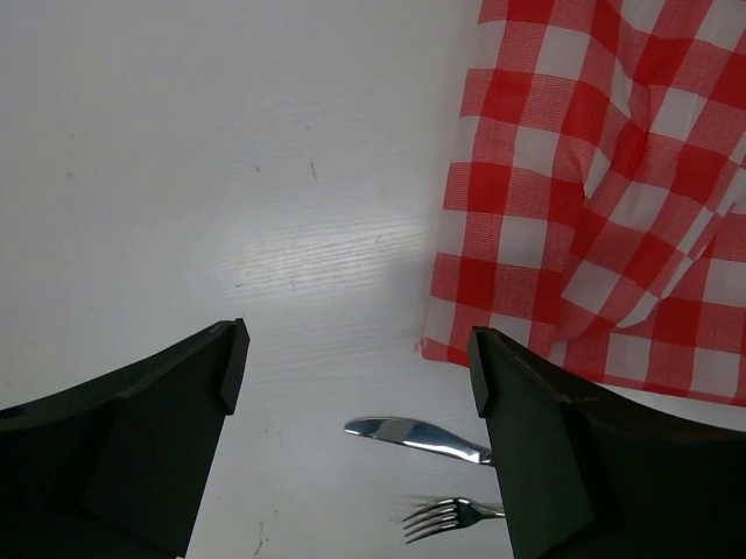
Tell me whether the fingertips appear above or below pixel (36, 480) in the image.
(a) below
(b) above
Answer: (b) above
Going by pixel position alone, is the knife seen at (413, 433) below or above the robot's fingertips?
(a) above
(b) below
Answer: (b) below
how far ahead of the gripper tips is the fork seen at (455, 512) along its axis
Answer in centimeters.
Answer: 1.0 cm
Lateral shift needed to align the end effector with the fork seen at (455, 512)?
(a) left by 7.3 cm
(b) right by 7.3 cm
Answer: (b) right by 7.3 cm
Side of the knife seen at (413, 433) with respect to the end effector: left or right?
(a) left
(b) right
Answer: (b) right
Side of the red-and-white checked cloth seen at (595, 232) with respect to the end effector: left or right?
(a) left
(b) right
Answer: (b) right
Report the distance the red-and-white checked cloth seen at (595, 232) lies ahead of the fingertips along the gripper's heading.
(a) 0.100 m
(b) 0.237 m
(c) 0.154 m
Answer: (c) 0.154 m
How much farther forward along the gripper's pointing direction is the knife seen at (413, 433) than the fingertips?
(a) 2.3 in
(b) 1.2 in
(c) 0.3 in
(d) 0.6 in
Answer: (a) 2.3 in
